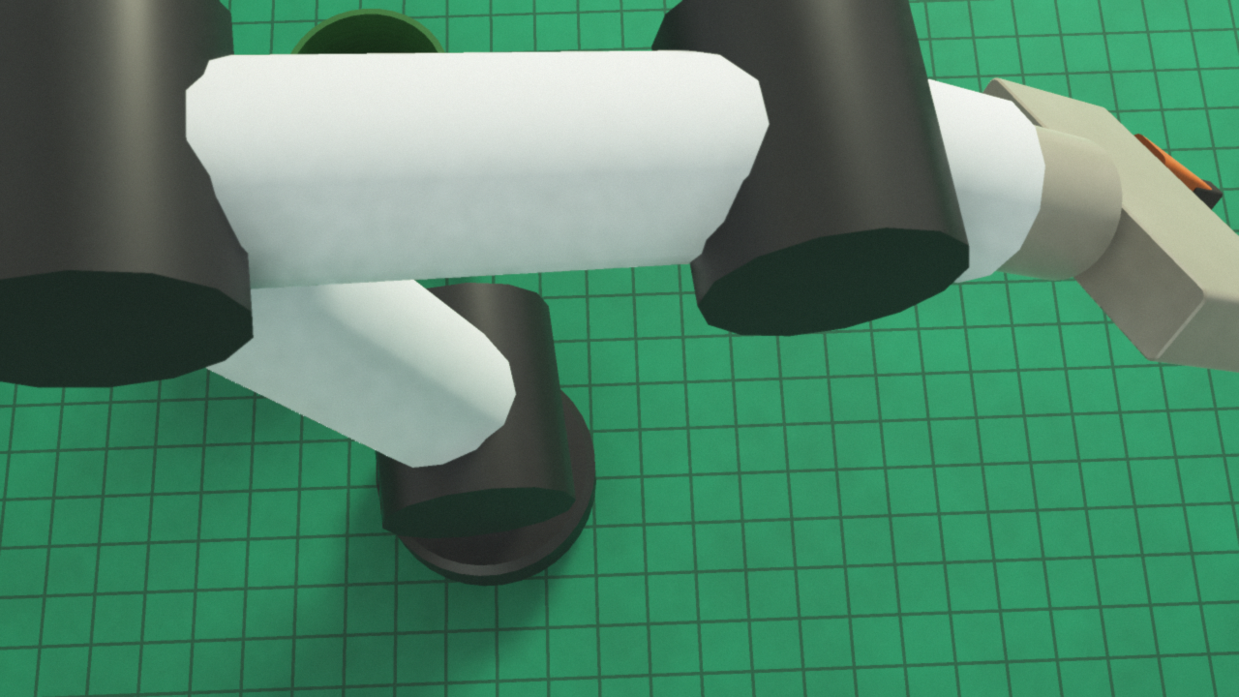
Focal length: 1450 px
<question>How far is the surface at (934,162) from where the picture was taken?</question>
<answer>15.8 in</answer>
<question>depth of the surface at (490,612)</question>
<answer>27.4 in</answer>
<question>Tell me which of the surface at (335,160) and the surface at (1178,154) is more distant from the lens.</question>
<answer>the surface at (1178,154)</answer>
